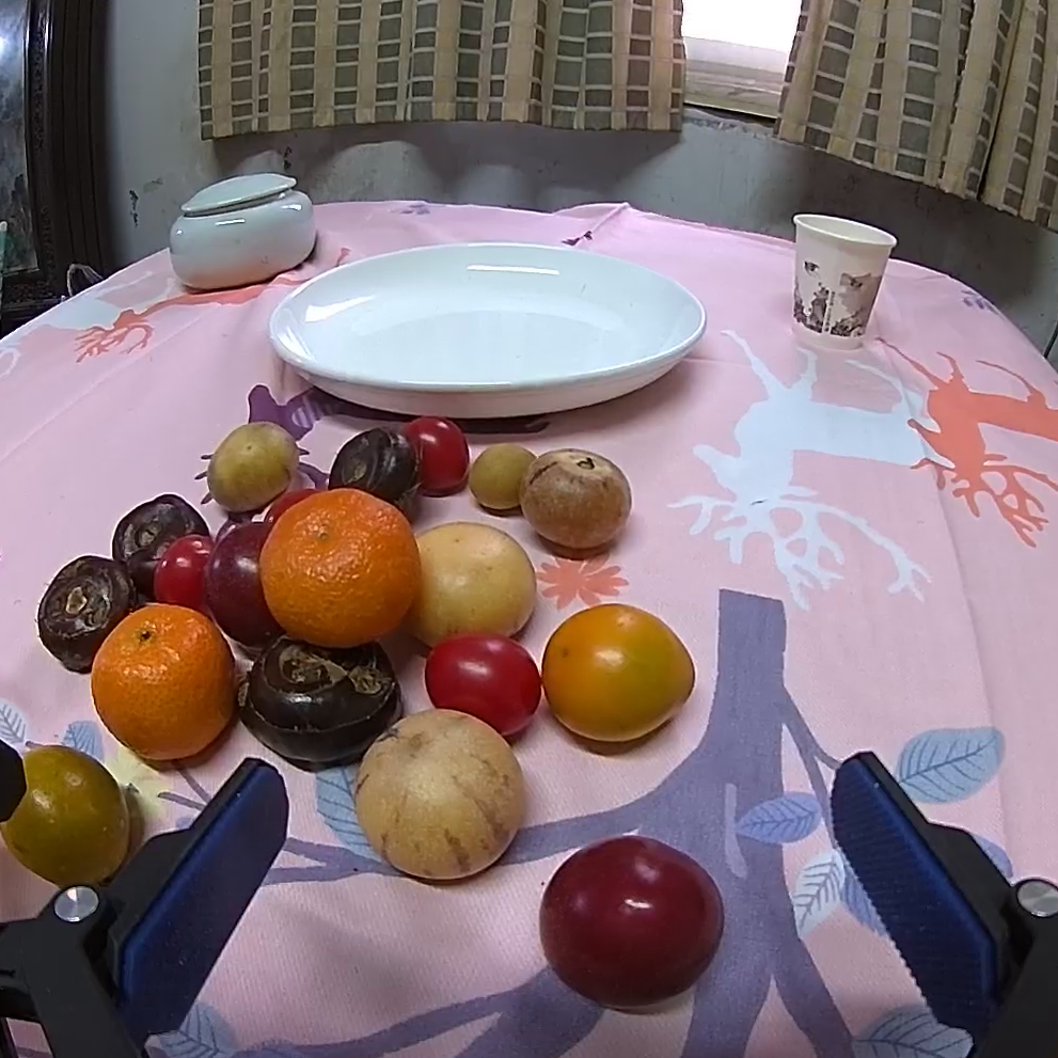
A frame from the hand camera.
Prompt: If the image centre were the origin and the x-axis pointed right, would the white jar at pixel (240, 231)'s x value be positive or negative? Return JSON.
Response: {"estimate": "negative"}

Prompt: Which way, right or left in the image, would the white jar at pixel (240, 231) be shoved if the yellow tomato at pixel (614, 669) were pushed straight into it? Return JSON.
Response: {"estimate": "left"}

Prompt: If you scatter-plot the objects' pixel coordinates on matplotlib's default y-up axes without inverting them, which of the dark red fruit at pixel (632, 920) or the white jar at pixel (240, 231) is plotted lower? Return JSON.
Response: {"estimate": "the white jar"}

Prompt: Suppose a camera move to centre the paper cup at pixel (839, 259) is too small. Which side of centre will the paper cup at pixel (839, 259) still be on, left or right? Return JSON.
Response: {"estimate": "right"}

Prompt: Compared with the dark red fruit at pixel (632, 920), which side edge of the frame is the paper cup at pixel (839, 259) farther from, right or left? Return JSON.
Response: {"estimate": "left"}

